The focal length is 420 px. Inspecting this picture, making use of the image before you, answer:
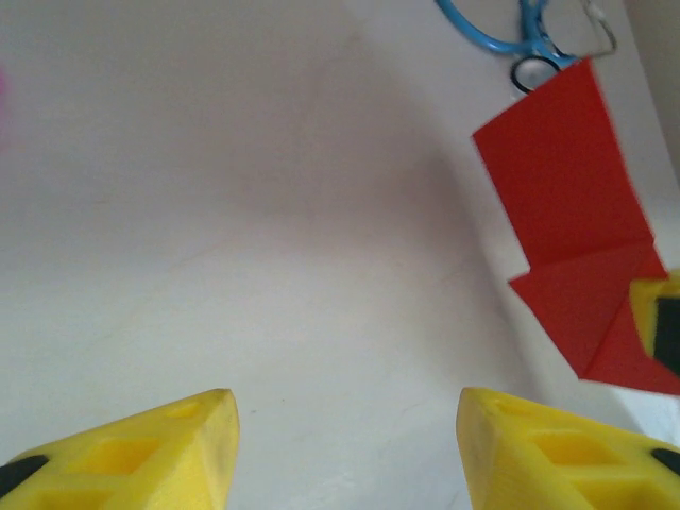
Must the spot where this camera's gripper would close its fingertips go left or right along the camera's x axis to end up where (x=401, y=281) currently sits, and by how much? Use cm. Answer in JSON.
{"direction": "right", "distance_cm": 3.7}

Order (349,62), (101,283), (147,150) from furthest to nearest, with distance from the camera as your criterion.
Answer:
(349,62) → (147,150) → (101,283)

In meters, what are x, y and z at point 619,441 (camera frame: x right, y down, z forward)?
(0.045, 0.030, 0.066)

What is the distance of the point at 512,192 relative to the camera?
0.27 metres

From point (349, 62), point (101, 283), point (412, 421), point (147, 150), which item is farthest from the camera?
point (349, 62)

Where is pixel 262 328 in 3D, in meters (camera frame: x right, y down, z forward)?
(-0.040, 0.038, 0.215)

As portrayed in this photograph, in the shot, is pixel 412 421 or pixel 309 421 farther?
pixel 412 421

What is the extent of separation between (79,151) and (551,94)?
242mm

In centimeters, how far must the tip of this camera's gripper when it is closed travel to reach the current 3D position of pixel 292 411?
13.2

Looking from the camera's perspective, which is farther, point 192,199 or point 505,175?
point 505,175

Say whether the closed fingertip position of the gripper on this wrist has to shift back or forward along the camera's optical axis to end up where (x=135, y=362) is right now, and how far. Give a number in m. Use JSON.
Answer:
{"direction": "forward", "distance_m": 0.088}

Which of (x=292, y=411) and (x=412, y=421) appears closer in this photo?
(x=292, y=411)

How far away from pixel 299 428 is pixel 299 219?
113mm

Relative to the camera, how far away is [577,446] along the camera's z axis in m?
0.07

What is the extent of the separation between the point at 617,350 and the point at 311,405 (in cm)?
18.9

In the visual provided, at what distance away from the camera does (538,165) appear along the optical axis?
0.826 feet

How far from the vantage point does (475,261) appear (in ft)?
1.02

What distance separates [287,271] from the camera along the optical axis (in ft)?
0.75

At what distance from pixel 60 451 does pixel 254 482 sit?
5.98 inches

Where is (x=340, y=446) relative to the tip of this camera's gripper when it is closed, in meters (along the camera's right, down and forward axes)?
(-0.002, 0.069, 0.130)

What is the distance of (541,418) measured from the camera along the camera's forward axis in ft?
0.24

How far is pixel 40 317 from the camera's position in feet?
0.55

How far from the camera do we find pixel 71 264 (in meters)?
0.18

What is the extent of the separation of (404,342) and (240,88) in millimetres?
180

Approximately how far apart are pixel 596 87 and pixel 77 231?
0.26m

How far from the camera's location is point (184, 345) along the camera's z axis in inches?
7.63

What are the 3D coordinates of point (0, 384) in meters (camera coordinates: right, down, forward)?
(-0.129, 0.049, 0.157)
